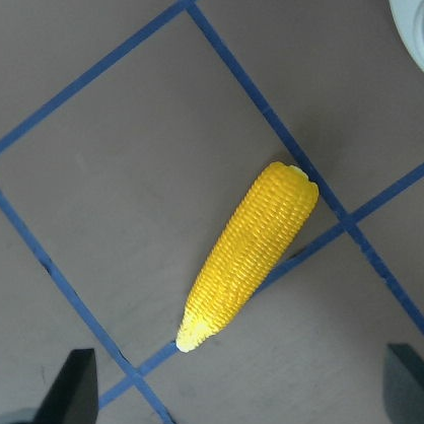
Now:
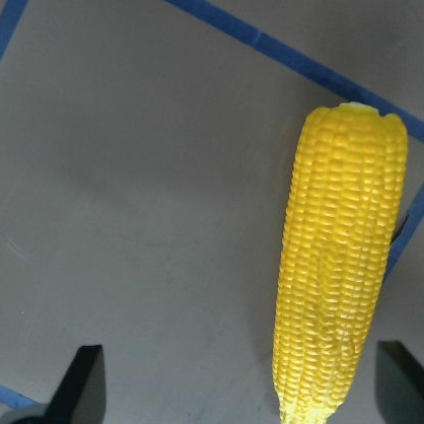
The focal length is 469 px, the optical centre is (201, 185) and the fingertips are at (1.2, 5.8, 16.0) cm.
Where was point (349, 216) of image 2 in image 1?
[265, 223]
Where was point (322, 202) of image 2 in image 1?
[254, 209]
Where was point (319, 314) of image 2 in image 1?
[226, 269]
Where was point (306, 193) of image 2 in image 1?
[250, 202]
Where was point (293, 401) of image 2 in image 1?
[192, 314]
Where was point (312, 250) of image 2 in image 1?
[238, 233]
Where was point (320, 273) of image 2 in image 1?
[236, 247]
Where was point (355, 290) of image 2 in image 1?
[251, 264]
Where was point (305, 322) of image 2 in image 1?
[217, 270]
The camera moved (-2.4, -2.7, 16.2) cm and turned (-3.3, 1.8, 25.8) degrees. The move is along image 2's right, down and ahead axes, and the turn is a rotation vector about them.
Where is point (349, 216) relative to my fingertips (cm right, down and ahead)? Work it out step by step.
Same point in image 1: (265, 223)
Lens distortion: small
Without the rotation = (265, 223) rotated by (3.3, -1.8, -25.8) degrees = (255, 169)
Shift in x = 255 - 349 = -94 px
Pixels from centre = 255 - 201 = 54 px
Depth = (focal length * move right - pixels from centre * move ahead) / shift = (469 * (-2.4) - 54 * 16.2) / (-94) = (-1125.6 - 874.8) / (-94) = -2000.4 / (-94) = 21.3 cm
Right of the camera = (x - centre x) * depth / focal length = (349 - 201) * 21.3 / 469 = 6.7 cm
Down from the camera = (y - centre y) * depth / focal length = (216 - 185) * 21.3 / 469 = 1.4 cm
Offset = (right, down, depth) - fingertips = (6.7, 1.4, 21.3) - (1.2, 5.8, 16.0) = (5.5, -4.4, 5.3) cm
Would the fingertips close on that exact spot? no
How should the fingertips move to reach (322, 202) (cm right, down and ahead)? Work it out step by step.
Same point in image 1: (254, 209)
Lens distortion: small
Without the rotation = (254, 209) rotated by (3.3, -1.8, -25.8) degrees = (239, 161)
Shift in x = 239 - 322 = -83 px
Pixels from centre = 239 - 201 = 38 px
Depth = (focal length * move right - pixels from centre * move ahead) / shift = (469 * (-2.4) - 38 * 16.2) / (-83) = (-1125.6 - 615.6) / (-83) = -1741.2 / (-83) = 21.0 cm
Right of the camera = (x - centre x) * depth / focal length = (322 - 201) * 21.0 / 469 = 5.4 cm
Down from the camera = (y - centre y) * depth / focal length = (202 - 185) * 21.0 / 469 = 0.8 cm
Offset = (right, down, depth) - fingertips = (5.4, 0.8, 21.0) - (1.2, 5.8, 16.0) = (4.2, -5.0, 5.0) cm
Would the fingertips close on that exact spot? no
